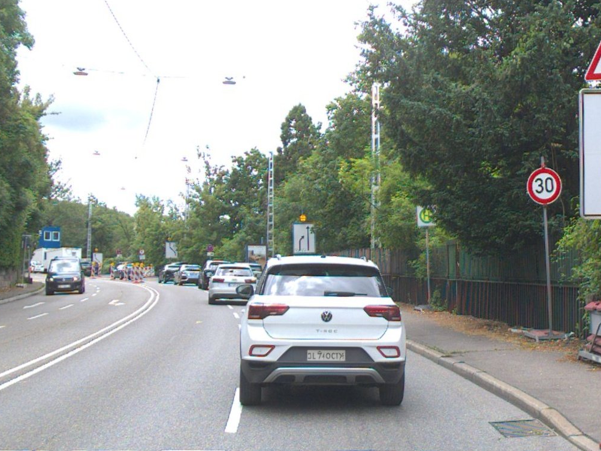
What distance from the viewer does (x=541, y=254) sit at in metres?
18.8

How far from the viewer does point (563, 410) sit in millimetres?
9162

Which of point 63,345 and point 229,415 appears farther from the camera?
point 63,345

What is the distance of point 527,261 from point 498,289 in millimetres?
2212

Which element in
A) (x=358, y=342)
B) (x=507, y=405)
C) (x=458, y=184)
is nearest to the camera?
(x=358, y=342)

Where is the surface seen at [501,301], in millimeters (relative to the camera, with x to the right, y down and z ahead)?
(4523, 1633, 21432)

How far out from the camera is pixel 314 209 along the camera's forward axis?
53756mm

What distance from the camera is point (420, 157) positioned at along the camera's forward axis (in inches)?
787

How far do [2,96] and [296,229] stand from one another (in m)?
18.0

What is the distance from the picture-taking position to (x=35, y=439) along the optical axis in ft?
27.7

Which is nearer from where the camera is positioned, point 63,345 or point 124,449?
point 124,449

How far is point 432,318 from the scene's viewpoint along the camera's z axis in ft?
79.3

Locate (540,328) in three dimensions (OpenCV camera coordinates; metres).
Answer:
(4.71, 1.92, 18.60)

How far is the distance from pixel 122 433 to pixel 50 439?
1.95 feet

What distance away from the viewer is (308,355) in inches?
368

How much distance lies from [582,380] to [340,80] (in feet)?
132

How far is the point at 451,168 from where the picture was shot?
1796cm

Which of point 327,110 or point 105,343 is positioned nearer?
point 105,343

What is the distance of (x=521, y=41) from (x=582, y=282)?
4364mm

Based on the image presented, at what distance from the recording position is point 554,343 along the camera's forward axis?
50.9 ft

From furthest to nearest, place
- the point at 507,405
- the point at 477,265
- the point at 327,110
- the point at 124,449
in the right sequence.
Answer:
1. the point at 327,110
2. the point at 477,265
3. the point at 507,405
4. the point at 124,449

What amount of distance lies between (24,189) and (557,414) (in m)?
40.9

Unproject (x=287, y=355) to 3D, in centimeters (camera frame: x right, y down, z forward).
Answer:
(-12, 120, 935)
